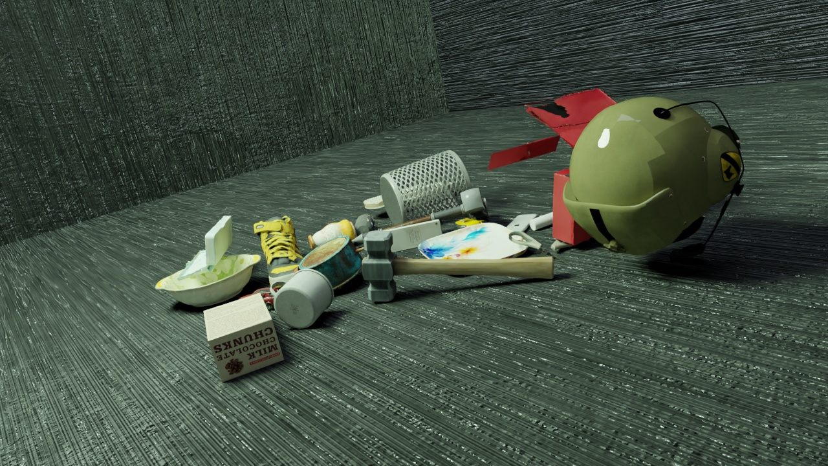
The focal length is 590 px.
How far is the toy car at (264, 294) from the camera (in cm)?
113.3
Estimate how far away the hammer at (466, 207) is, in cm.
134.5
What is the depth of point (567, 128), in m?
1.035
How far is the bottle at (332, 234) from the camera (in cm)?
139.6
